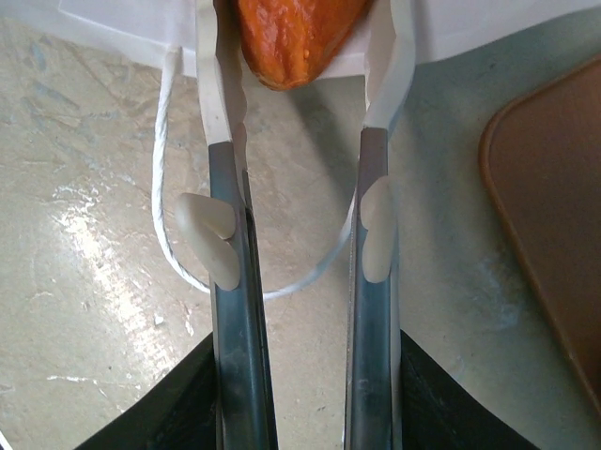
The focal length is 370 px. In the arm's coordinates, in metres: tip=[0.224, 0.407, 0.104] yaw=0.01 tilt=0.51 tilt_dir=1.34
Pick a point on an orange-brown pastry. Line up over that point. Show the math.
Orange-brown pastry: pixel (293, 32)
Spot straight below the gripper: (283, 288)
Error right in the image ≈ -0.001 m
Error up in the image ≈ 0.092 m
Image right, in the arm's axes = (cos(yaw), sin(yaw)) = (cos(0.01), sin(0.01)) = (1.000, 0.010)
Image up, in the arm's axes = (-sin(yaw), cos(yaw)) = (-0.010, 1.000)
Move = error right * image right + error up * image up = -0.001 * (1.000, 0.010) + 0.092 * (-0.010, 1.000) = (-0.002, 0.092) m
New position = tip + move = (0.224, 0.407) + (-0.002, 0.092) = (0.222, 0.499) m
Length of the move = sqrt((-0.002)^2 + 0.092^2) = 0.092 m
Already lined up (within 0.02 m)? 0.092 >= 0.02, so no
